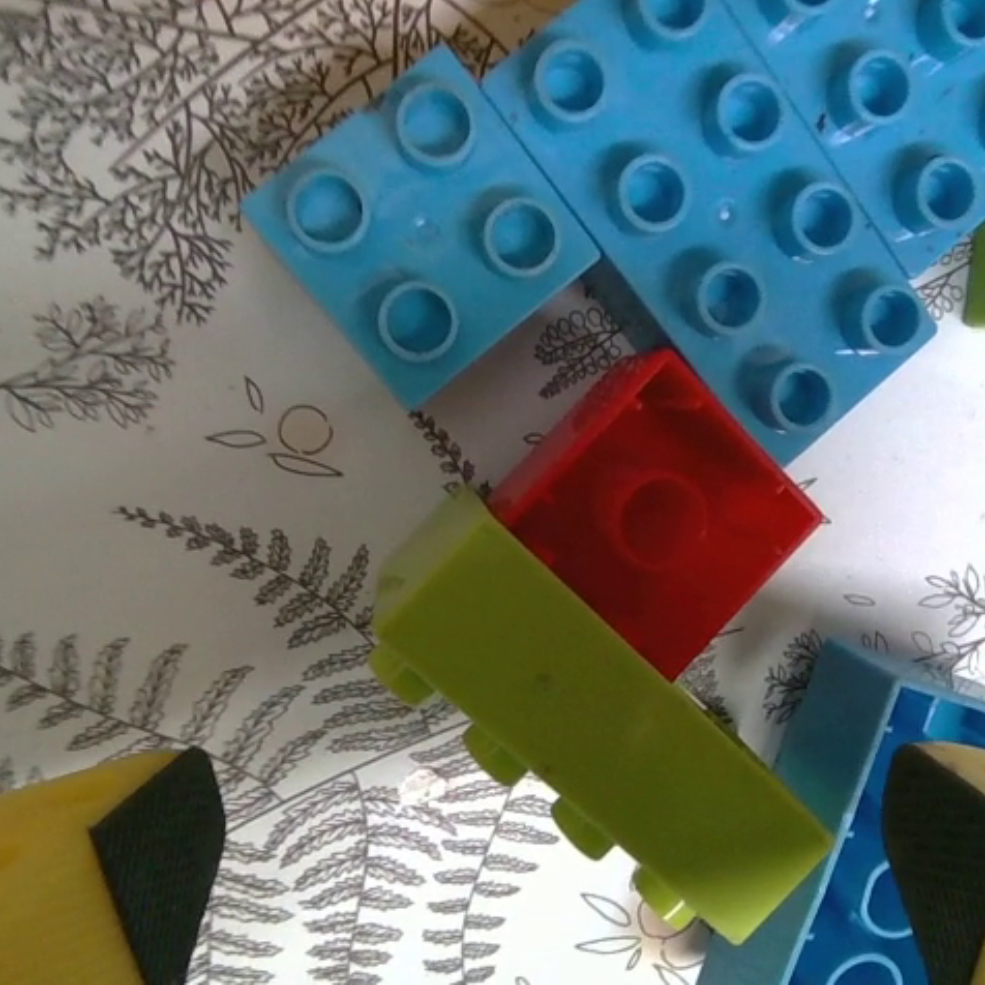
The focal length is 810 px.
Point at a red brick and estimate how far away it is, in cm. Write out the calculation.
Pixel: (652, 520)
Endpoints: (565, 416), (754, 595)
Size in pixels = sqrt((754 - 565)^2 + (595 - 416)^2) = 260 px
Physical size: about 3.5 cm
Depth = focal length * physical size / size in pixels = 810 * 3.5 / 260 = 10.9 cm
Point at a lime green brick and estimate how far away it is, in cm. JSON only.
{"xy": [590, 727], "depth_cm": 9.6}
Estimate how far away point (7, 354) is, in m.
0.108
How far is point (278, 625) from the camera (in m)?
0.119
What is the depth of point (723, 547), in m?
0.106
